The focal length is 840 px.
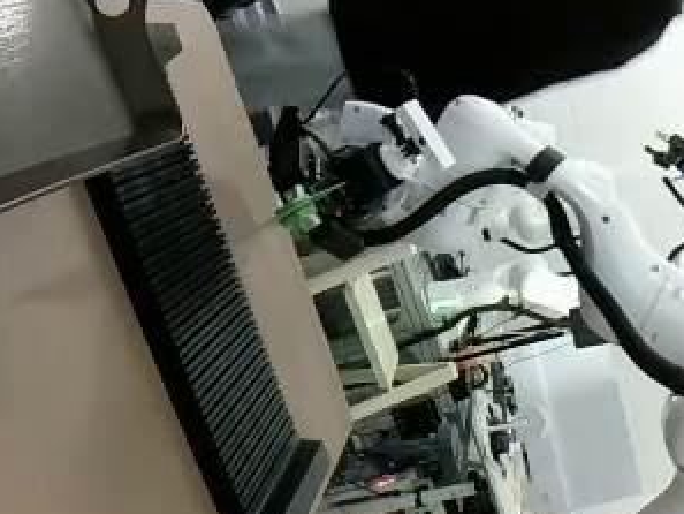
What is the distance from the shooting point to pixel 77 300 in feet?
1.940

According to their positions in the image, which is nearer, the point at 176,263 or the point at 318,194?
the point at 176,263

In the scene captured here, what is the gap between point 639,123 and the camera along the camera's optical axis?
415.5 cm

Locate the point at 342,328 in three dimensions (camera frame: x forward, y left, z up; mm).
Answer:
(2436, 0, -207)

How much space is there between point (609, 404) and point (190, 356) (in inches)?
86.10

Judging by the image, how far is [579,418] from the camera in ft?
8.743

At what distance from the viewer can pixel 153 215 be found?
2.306ft

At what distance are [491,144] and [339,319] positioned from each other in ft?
5.167

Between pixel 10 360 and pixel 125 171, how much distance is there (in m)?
0.227

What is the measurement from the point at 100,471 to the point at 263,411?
266 mm

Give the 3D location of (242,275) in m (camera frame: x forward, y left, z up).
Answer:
(0.897, 0.106, -0.019)

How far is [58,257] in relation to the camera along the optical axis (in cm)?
58.4

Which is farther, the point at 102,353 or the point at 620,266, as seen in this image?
the point at 620,266

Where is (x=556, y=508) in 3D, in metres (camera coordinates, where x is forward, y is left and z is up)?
(2.728, -0.749, -0.850)

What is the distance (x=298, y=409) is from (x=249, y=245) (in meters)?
0.194

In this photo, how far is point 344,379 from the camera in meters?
2.424

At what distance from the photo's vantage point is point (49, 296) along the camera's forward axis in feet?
1.834

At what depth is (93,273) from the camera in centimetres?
61.9

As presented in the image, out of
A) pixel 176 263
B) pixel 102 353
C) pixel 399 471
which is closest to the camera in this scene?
pixel 102 353

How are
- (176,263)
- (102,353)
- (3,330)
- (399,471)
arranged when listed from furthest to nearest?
(399,471)
(176,263)
(102,353)
(3,330)

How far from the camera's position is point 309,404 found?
0.978m

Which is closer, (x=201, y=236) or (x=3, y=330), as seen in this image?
(x=3, y=330)

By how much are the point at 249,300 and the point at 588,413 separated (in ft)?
6.645
